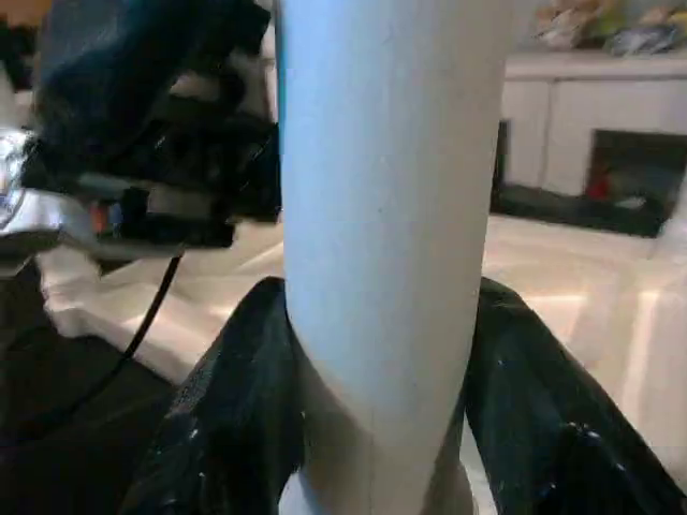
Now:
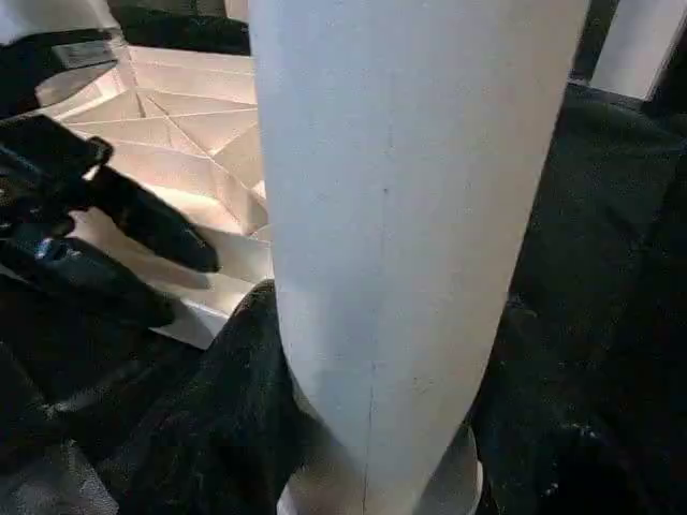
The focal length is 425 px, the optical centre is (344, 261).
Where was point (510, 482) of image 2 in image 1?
on the gripper
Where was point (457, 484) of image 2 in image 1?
on the gripper
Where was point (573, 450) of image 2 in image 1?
on the gripper
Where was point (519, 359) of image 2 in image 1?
on the gripper
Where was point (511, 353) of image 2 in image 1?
on the gripper
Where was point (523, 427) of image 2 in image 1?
on the gripper
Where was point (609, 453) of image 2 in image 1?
on the gripper
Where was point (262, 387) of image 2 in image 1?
on the gripper
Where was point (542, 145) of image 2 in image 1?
on the gripper
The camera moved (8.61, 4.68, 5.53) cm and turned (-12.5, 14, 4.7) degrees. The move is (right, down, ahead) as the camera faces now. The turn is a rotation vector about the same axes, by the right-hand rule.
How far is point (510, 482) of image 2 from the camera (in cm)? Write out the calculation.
Same point in image 1: it moves with the camera, so can't triangulate
Estimated depth ≈ 6.6 cm
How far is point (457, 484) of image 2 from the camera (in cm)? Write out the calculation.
Same point in image 1: it moves with the camera, so can't triangulate
Estimated depth ≈ 8.2 cm
